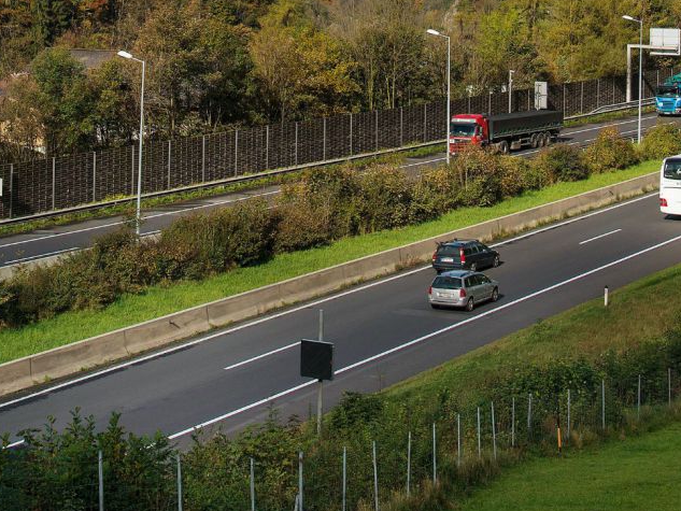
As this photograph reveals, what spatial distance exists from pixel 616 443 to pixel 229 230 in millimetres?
21368

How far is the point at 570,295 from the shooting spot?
4219 centimetres

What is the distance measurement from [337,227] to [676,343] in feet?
66.0

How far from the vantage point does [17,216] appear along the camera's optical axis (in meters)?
53.5

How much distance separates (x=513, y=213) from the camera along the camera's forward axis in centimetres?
5231

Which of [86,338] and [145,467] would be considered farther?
[86,338]

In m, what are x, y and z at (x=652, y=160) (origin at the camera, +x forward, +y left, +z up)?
(63.22, -13.75, 4.18)

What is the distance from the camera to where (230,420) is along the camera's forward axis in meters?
30.8

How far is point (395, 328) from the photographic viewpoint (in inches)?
1534

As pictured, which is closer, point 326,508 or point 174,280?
point 326,508

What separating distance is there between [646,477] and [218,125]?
5353 centimetres

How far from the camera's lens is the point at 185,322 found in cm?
3878

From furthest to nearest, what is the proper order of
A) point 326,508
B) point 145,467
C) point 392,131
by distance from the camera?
point 392,131 > point 326,508 > point 145,467

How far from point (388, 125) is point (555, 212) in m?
21.5

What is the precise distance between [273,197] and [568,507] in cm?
3386

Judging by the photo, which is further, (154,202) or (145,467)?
(154,202)

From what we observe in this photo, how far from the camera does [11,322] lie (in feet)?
126

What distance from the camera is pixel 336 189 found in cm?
5052

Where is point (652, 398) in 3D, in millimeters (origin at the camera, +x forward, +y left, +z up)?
(29734, -6470, -2975)

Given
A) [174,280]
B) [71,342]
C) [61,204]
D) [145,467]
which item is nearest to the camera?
[145,467]

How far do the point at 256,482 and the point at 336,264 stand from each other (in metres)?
26.7

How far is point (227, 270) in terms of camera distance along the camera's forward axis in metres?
45.0

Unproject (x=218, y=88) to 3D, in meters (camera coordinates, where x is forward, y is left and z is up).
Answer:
(72.63, 6.28, 8.58)
